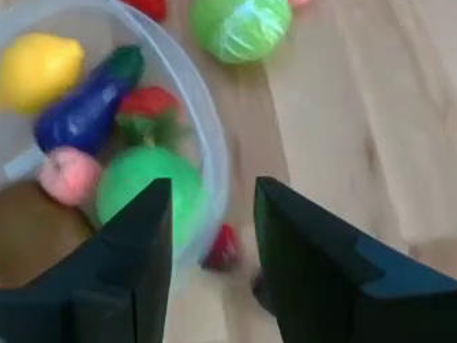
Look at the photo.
Input: To centre the purple eggplant at <83, 108> in the photo, should the purple eggplant at <83, 108> be slid left or right, as seen from the camera?
Output: right
Input: Does nudging the yellow lemon at <37, 69> on its left side, as the camera sees it, move it farther or closer, relative to the green cabbage at <240, 14>?
Output: closer
Input: Which edge of the image, left or right, should be trimmed inward to remove the yellow lemon at <37, 69> while keeping the green cabbage at <240, 14>?
Output: left
Input: If each object's y is its pixel distance from the top edge of the image, which is nearer zero, the green cabbage at <240, 14> or the purple eggplant at <83, 108>?
Output: the green cabbage
Input: Does the purple eggplant at <83, 108> fall inside the right half of the frame?
Output: no
